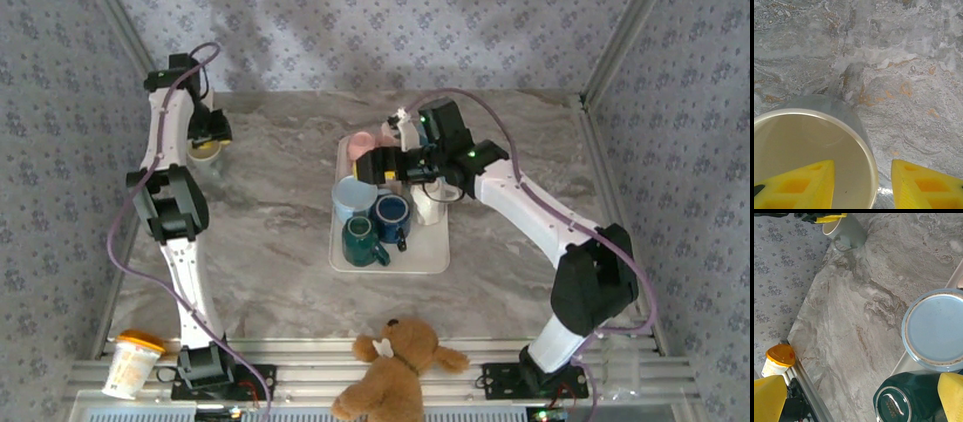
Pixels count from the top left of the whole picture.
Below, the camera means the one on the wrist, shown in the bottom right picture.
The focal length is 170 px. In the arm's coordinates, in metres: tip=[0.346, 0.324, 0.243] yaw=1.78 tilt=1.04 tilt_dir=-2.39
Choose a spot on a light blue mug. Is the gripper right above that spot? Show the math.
Light blue mug: pixel (944, 328)
Where the gripper would land: (962, 383)
Gap right in the image ~ 0.014 m, ignoring height (the point only appears left of the landing spot because of the viewpoint)
Gap up in the image ~ 0.061 m
Image right, in the arm's axes = (cos(yaw), sin(yaw)) = (cos(1.78), sin(1.78)) = (-0.208, 0.978)
Image up, in the arm's axes = (-sin(yaw), cos(yaw)) = (-0.978, -0.208)
Move = gap right * image right + gap up * image up = 0.014 * (-0.208, 0.978) + 0.061 * (-0.978, -0.208) = (-0.063, 0.001) m
New position = tip + move = (0.346, 0.324) + (-0.063, 0.001) = (0.283, 0.325) m
Distance to move = sqrt((-0.063)**2 + 0.001**2) = 0.063 m
Lined up (within 0.02 m)? 0.063 >= 0.02, so no
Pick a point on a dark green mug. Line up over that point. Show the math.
Dark green mug: pixel (903, 400)
Where the gripper would land: (962, 383)
Gap right in the image ~ -0.036 m
Gap up in the image ~ -0.016 m
Image right, in the arm's axes = (cos(yaw), sin(yaw)) = (cos(1.78), sin(1.78)) = (-0.208, 0.978)
Image up, in the arm's axes = (-sin(yaw), cos(yaw)) = (-0.978, -0.208)
Move = gap right * image right + gap up * image up = -0.036 * (-0.208, 0.978) + (-0.016) * (-0.978, -0.208) = (0.023, -0.032) m
New position = tip + move = (0.346, 0.324) + (0.023, -0.032) = (0.369, 0.292) m
Distance to move = sqrt(0.023**2 + (-0.032)**2) = 0.039 m
Already lined up (within 0.02 m)? 0.039 >= 0.02, so no
